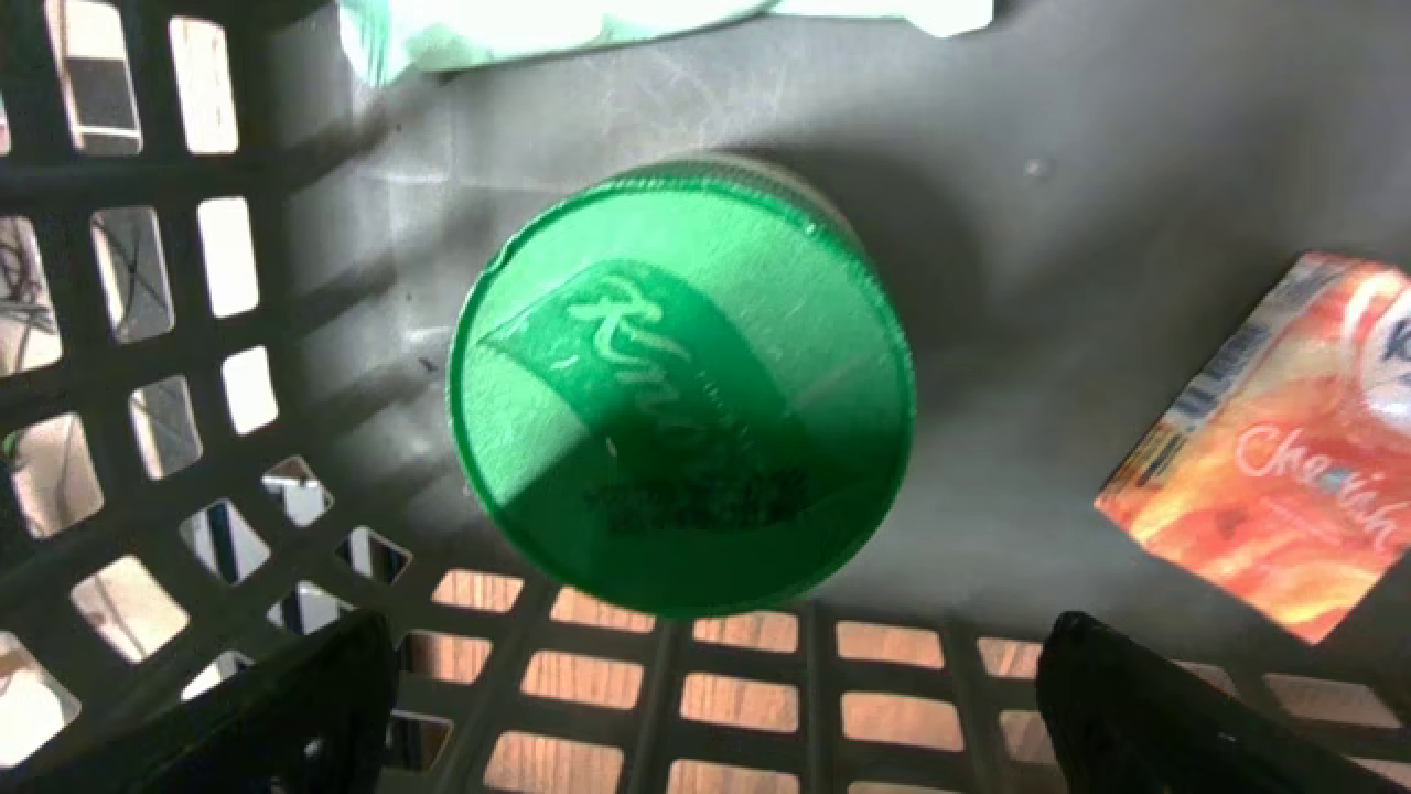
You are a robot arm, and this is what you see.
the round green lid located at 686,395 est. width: 63 mm
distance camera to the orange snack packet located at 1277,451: 151 mm
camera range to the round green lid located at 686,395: 94 mm
